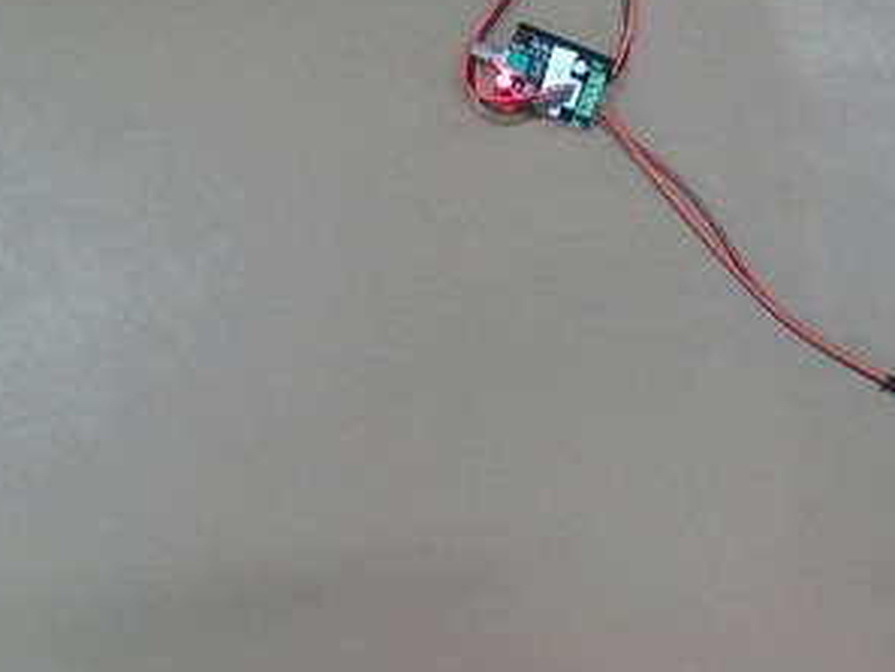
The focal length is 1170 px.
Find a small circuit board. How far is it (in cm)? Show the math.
Pixel: (537, 64)
Opposite edges: (503, 56), (601, 95)
Apparent span = √((601 - 503)² + (95 - 56)²) = 105 px
Physical span ≈ 4.9 cm
Depth = focal length · physical span / apparent span = 1170 · 4.9 / 105 = 54.6 cm
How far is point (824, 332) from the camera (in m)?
0.571
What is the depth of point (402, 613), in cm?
60.4
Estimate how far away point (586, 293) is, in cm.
57.3
